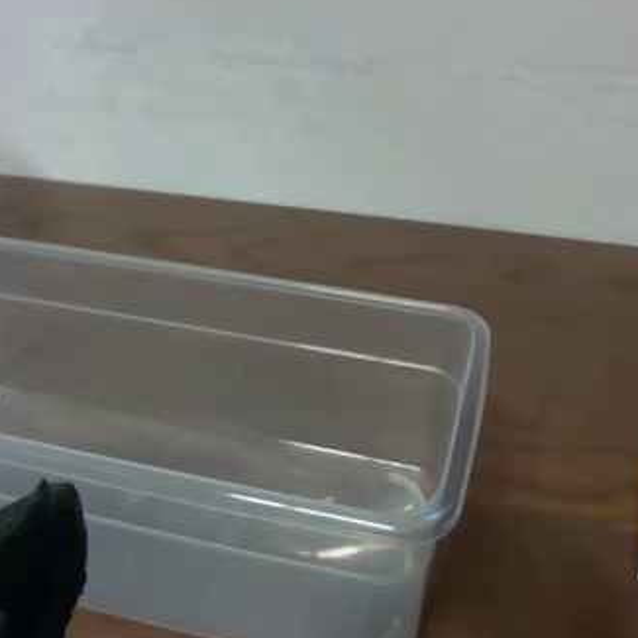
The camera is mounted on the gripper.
measured fingertip distance to the container located at (250, 407) - 26.6 cm.
